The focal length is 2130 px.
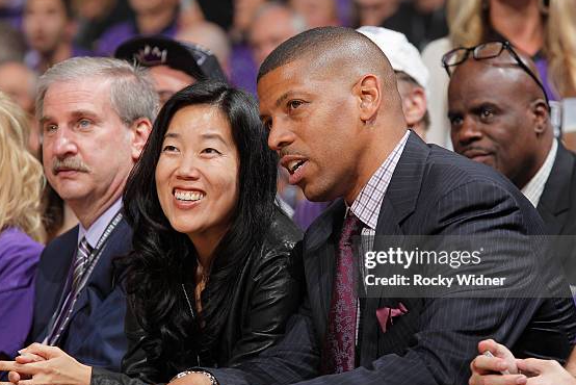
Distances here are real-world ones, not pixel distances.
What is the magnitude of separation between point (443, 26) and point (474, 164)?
3174 millimetres

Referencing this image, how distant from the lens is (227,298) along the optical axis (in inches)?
194

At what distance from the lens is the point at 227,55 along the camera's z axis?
8197mm

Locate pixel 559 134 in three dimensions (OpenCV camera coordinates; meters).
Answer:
(0.84, -0.18, 6.55)

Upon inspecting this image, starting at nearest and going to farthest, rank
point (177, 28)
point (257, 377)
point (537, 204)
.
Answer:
point (257, 377)
point (537, 204)
point (177, 28)

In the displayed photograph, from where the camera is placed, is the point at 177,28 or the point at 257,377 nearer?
the point at 257,377

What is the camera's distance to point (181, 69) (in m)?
7.00

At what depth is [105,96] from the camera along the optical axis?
5.98 m

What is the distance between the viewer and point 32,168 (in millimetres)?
6432

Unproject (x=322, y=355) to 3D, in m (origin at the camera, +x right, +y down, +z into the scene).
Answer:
(0.08, 0.35, 4.62)

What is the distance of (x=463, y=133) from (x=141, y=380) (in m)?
1.60

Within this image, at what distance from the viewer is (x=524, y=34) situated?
22.9ft

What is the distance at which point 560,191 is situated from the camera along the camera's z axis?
19.6ft

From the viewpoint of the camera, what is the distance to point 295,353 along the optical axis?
4636 millimetres

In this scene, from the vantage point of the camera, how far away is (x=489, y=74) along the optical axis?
6.12 metres

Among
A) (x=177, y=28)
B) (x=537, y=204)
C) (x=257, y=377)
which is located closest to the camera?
(x=257, y=377)

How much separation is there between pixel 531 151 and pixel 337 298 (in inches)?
64.5

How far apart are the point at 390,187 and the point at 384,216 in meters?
0.08

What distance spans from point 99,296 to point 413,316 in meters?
1.43

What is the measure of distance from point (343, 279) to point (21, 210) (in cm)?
198

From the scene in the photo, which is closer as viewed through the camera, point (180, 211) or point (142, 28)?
point (180, 211)

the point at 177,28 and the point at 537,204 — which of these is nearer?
the point at 537,204

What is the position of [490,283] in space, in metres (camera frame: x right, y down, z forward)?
(0.39, 0.17, 4.08)
